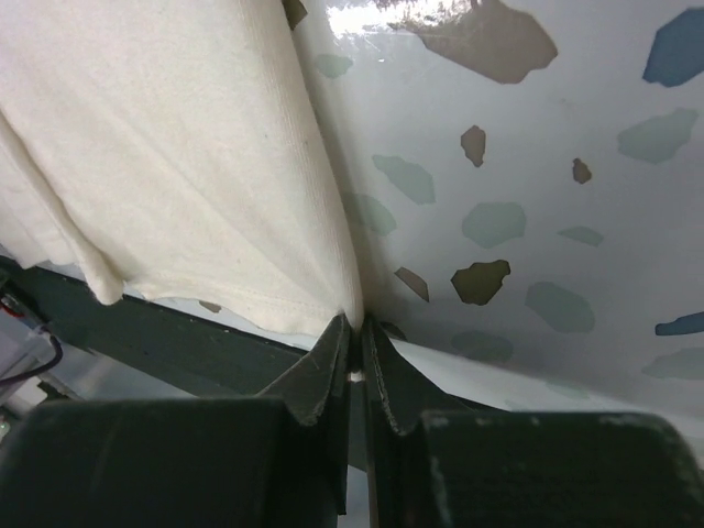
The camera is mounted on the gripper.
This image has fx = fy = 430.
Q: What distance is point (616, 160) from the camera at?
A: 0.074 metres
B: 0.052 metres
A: A
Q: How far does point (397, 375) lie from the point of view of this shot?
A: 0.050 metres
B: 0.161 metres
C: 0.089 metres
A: C
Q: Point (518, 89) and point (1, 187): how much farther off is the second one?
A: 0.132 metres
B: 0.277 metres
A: A
